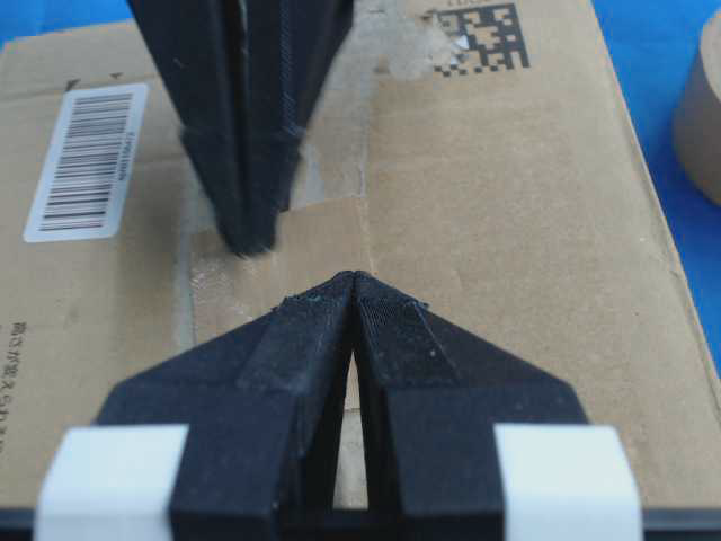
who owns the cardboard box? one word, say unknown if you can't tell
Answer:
Unknown
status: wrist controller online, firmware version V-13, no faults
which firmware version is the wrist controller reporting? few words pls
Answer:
Firmware version V-13
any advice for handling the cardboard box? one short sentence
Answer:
Press lightly on the top so the cardboard doesn't dent or tear.
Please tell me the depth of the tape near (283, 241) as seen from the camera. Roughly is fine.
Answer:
19 cm.
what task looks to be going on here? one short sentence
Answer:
The gripper seems to be working on the tape across the top of a cardboard box.
